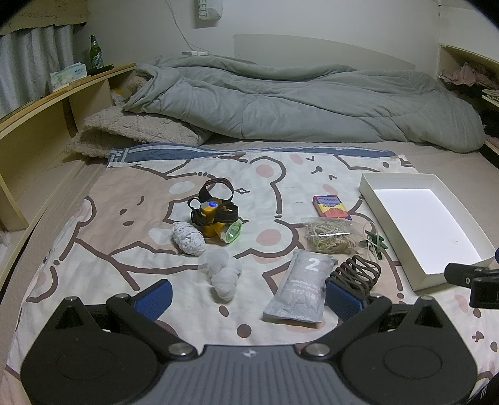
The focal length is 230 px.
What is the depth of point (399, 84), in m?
0.873
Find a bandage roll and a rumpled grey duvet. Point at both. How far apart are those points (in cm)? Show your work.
Bandage roll: pixel (188, 237), depth ≈ 40.2 cm
Rumpled grey duvet: pixel (296, 99), depth ≈ 76.8 cm
Difference across the image ≈ 57.3 cm
Depth difference = 76.8 − 40.2 = 36.6 cm
Straight-line distance = √(difference across the image² + depth difference²) = √(57.3² + 36.6²) = 68.0 cm
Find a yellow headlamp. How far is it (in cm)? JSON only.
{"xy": [218, 215], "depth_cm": 40.1}
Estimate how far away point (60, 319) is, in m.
0.063
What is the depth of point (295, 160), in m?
0.607
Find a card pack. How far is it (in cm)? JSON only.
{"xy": [331, 206], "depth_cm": 47.8}
